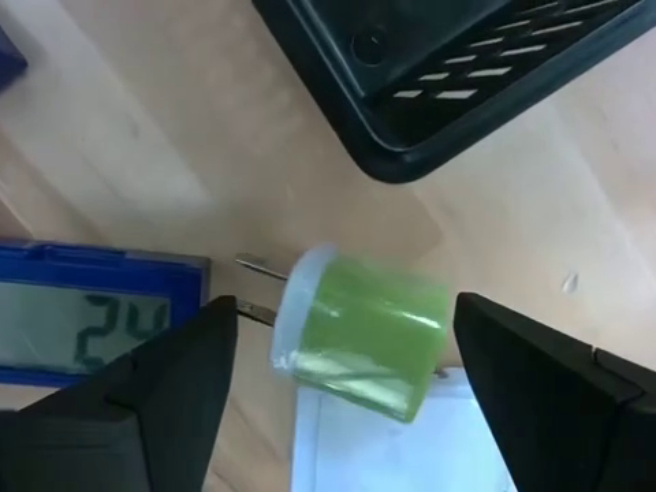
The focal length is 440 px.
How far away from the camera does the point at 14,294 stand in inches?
4.25

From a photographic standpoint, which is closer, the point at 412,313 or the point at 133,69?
the point at 412,313

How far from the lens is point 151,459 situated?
6.2cm

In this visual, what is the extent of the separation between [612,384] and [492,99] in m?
0.05

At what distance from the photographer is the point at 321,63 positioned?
0.224ft

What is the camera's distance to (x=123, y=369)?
0.07 meters

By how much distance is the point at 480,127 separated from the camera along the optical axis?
73 mm

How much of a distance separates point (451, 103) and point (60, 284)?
0.10 metres

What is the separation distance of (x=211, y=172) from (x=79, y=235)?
39 millimetres

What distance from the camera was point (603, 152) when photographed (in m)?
0.13

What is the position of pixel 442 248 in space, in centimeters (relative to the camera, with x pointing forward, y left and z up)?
(12.9, -3.3, -0.1)

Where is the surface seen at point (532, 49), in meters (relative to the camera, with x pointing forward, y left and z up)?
(0.079, -0.036, 0.035)

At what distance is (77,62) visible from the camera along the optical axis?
0.365 ft

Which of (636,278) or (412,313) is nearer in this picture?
(412,313)

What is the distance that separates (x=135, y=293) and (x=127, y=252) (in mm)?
12

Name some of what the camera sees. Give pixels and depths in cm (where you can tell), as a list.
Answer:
- blue digital clock [58,310]: 11.0 cm
- black mesh basket [481,69]
- green-bodied plug adapter [361,332]: 9.4 cm

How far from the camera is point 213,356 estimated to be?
0.09 meters
